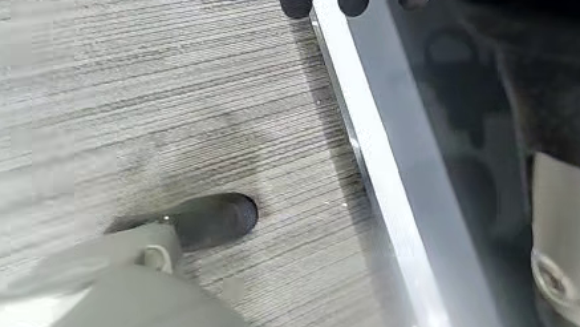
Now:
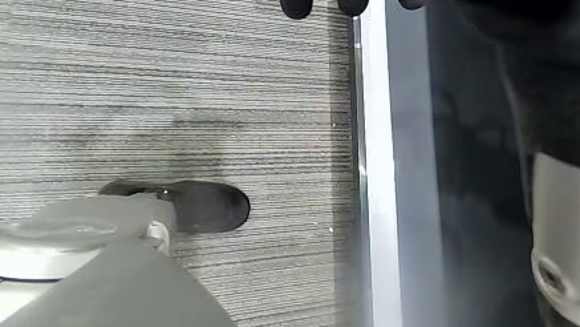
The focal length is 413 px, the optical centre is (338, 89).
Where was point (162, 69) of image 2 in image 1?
[128, 99]
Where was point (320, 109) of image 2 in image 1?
[300, 91]
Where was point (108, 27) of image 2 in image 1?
[60, 73]
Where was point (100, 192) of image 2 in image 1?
[104, 236]
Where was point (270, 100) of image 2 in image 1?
[246, 97]
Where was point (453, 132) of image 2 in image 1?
[432, 74]
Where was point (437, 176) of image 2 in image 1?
[428, 122]
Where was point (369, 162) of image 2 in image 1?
[357, 129]
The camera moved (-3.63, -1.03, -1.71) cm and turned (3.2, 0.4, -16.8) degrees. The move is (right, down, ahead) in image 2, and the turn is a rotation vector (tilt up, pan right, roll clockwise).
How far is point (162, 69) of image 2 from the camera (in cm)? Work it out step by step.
Same point in image 1: (128, 99)
Lens distortion: small
Corrected for the turn = (128, 99) rotated by (-3.2, -0.4, 16.8) degrees = (127, 60)
Disparity in x = 127 − 162 = -35 px
Pixels from centre = 127 − 338 = -211 px
Depth = (focal length × move right − pixels from centre × move ahead) ÷ disparity = (413 × (-3.63) − (-211) × (-1.71)) ÷ (-35) = (-1499.19 − 360.81) ÷ (-35) = -1860 ÷ (-35) = 53.1 cm
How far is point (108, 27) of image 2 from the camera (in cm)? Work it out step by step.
Same point in image 1: (60, 73)
Lens distortion: small
Corrected for the turn = (60, 73) rotated by (-3.2, -0.4, 16.8) degrees = (71, 16)
Disparity in x = 71 − 108 = -37 px
Pixels from centre = 71 − 338 = -267 px
Depth = (focal length × move right − pixels from centre × move ahead) ÷ disparity = (413 × (-3.63) − (-267) × (-1.71)) ÷ (-37) = (-1499.19 − 456.57) ÷ (-37) = -1955.76 ÷ (-37) = 52.9 cm
